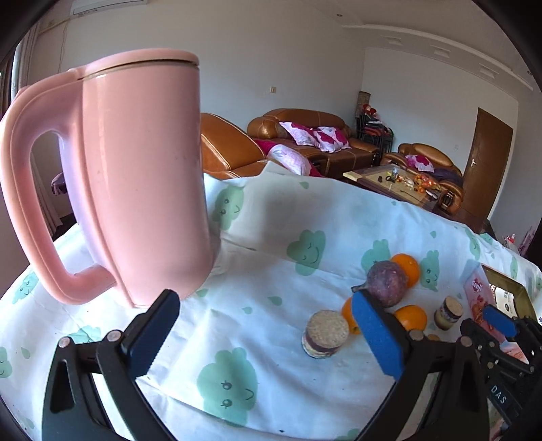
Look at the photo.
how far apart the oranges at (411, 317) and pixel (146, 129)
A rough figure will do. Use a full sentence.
The estimated distance from pixel (146, 129) to the oranges at (411, 317) is 27 cm.
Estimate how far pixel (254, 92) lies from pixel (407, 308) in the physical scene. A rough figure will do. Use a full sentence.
Going straight from pixel (407, 308) to pixel (254, 92) covers 272 cm.
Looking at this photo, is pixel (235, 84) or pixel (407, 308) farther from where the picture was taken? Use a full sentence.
For pixel (235, 84) versus pixel (407, 308), the deeper object is pixel (235, 84).
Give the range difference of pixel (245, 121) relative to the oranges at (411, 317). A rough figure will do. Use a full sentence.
Along the depth axis, pixel (245, 121) lies beyond the oranges at (411, 317) by 217 cm.
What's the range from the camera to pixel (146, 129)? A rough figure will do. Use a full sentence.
The camera sees pixel (146, 129) at a depth of 10 cm.
